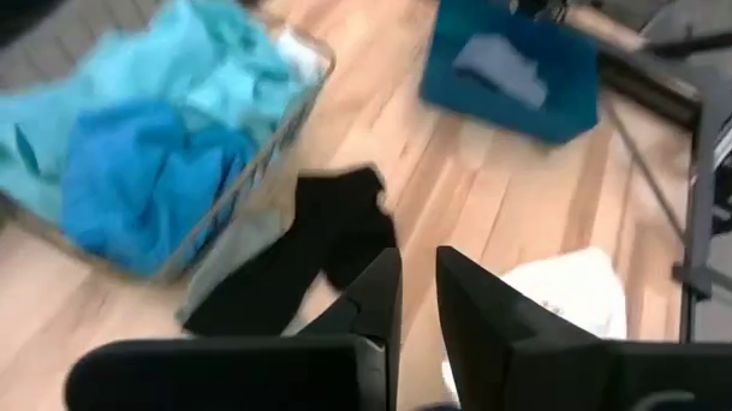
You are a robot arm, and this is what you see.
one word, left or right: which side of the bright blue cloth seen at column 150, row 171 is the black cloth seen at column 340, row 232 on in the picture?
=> Right.
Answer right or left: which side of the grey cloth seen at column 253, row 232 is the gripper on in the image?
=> Right.
